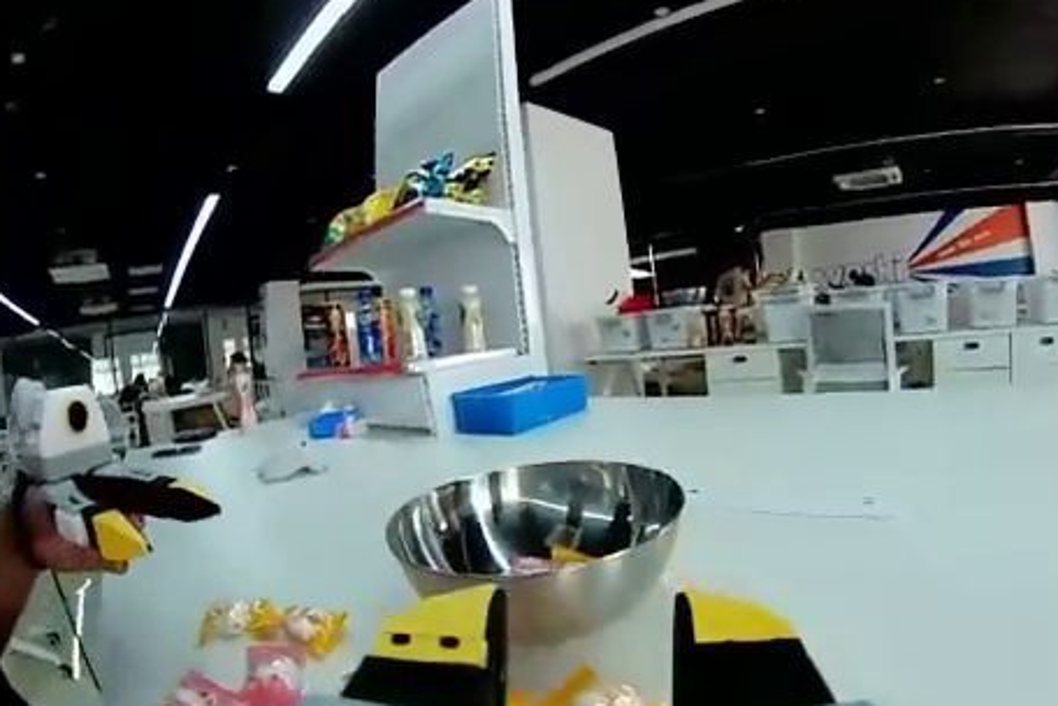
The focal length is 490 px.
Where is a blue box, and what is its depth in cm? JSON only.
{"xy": [511, 407], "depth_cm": 97.4}
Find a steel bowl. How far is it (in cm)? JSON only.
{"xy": [595, 523], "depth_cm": 35.3}
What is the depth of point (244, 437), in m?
1.244
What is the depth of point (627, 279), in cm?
368.8
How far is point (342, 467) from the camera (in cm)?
81.6
